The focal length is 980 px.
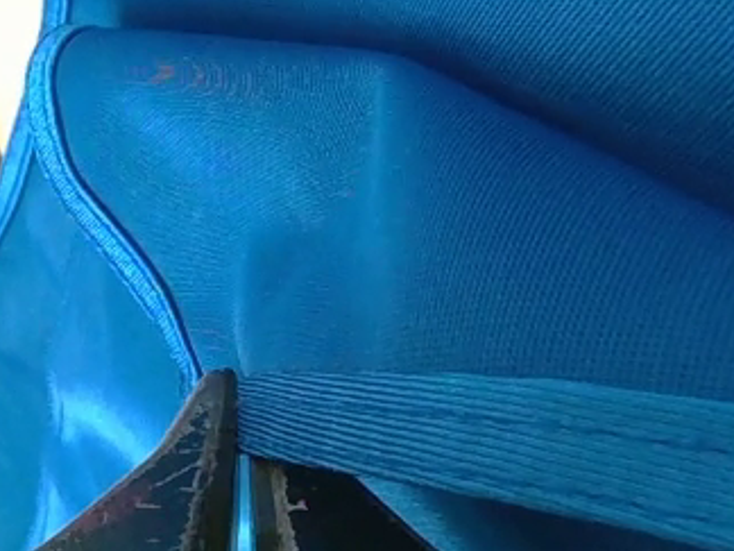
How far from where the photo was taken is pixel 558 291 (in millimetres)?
97

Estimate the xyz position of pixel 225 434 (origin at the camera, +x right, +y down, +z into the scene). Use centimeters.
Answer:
(-1.7, 1.8, 11.3)

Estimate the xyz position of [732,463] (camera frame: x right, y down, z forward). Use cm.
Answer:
(3.0, 1.6, 8.5)

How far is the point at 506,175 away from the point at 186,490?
45 millimetres

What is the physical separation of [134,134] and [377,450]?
0.072 metres

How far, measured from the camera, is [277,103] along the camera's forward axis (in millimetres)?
128

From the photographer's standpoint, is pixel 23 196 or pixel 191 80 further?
pixel 23 196

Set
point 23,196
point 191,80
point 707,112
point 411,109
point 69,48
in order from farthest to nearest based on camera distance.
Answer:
point 23,196 → point 69,48 → point 191,80 → point 411,109 → point 707,112

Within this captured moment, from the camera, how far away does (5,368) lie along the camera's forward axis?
251 mm

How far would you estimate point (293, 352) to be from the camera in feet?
0.410

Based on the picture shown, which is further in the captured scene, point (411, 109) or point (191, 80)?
point (191, 80)

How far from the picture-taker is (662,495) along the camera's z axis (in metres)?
0.088

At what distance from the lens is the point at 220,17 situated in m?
0.141

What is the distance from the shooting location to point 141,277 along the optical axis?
15.6 cm

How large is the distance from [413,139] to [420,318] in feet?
0.067

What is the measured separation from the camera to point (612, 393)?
91 millimetres

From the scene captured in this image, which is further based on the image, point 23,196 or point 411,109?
point 23,196

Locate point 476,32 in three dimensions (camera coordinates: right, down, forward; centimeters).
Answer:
(1.2, -2.6, 10.8)

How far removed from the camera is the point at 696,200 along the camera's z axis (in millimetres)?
95

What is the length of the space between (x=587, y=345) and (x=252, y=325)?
0.183 ft

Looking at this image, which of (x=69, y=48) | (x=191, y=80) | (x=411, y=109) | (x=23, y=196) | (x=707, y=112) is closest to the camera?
(x=707, y=112)
